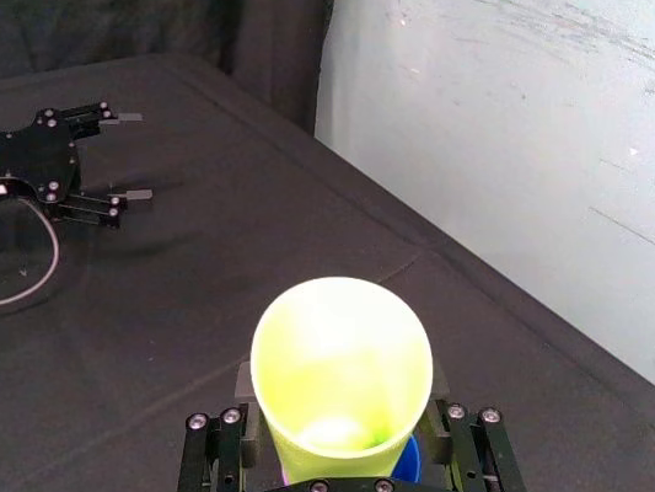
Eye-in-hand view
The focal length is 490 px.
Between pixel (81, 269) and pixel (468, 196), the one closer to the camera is pixel (81, 269).
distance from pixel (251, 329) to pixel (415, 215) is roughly 22.4 cm
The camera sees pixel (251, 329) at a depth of 38.4 cm.
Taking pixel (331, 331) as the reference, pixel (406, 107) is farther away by 67.0 cm.
